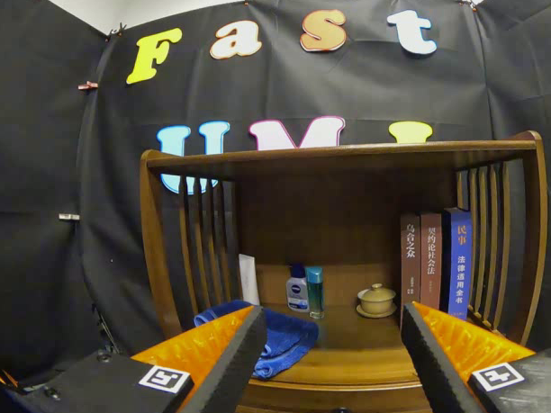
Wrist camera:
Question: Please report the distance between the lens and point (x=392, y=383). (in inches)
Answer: I'd say 12.7 in.

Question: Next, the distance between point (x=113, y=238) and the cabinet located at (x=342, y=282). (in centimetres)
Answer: ~103.9 cm

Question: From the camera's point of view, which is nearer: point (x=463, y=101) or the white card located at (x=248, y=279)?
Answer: The white card located at (x=248, y=279), by the look of it.

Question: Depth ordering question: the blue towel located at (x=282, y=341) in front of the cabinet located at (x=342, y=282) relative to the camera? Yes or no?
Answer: Yes.

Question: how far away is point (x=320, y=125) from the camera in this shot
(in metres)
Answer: I'd estimate 1.031 m.

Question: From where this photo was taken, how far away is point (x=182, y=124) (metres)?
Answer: It's about 1.144 m away.

